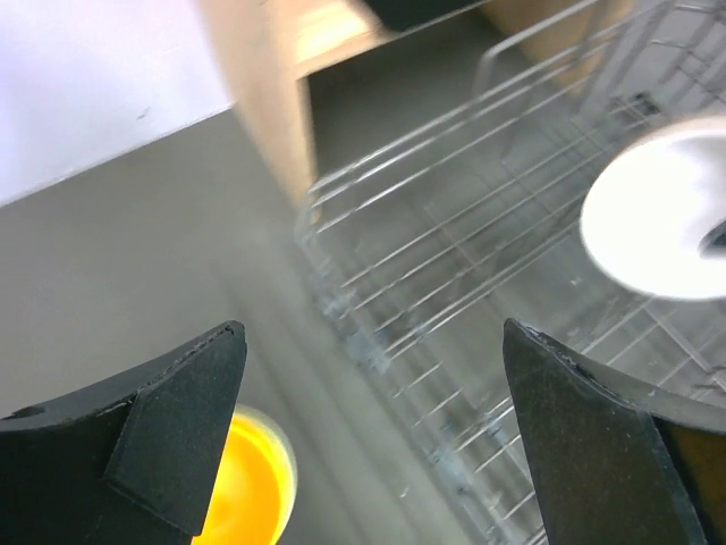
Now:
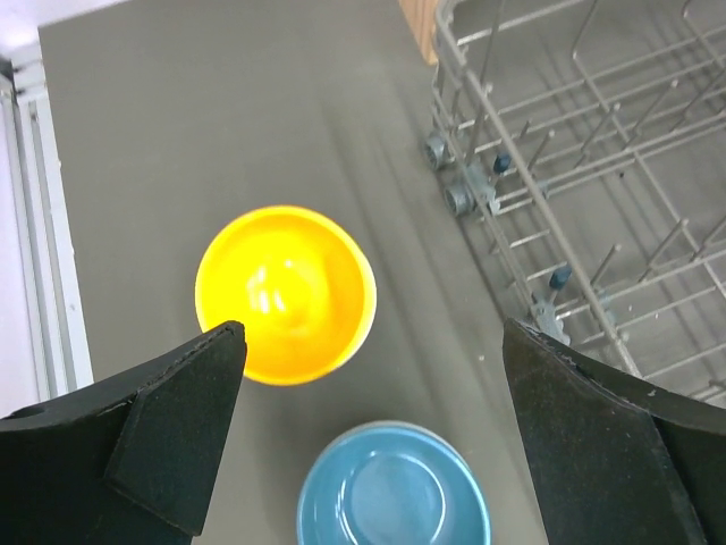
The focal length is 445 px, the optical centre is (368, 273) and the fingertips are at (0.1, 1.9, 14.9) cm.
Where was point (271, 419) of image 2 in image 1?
out of view
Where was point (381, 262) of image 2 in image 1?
[292, 415]
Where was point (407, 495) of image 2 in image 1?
out of view
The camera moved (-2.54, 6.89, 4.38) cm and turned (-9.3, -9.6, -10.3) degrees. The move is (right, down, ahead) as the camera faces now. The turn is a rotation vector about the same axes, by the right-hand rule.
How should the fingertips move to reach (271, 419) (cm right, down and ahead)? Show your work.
Same point in image 1: out of view, so can't triangulate
Estimated depth ≈ 35.6 cm
Right of the camera = (x - centre x) · depth / focal length = (271 - 368) · 35.6 / 445 = -7.8 cm
Down from the camera = (y - centre y) · depth / focal length = (419 - 273) · 35.6 / 445 = 11.7 cm
Offset = (right, down, depth) - fingertips = (-7.8, 11.7, 35.6) - (0.1, 1.9, 14.9) = (-7.9, 9.8, 20.7) cm
Is that point where the fingertips would close? no
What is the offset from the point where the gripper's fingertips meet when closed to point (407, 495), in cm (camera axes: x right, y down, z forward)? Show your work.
Same point in image 1: out of view, so can't triangulate
Estimated depth ≈ 29.9 cm
Right of the camera ≈ 2.6 cm
Down from the camera ≈ 15.1 cm
Offset = (right, down, depth) - fingertips = (2.6, 15.1, 29.9) - (0.1, 1.9, 14.9) = (2.5, 13.2, 15.0) cm
Is that point where the fingertips would close? no
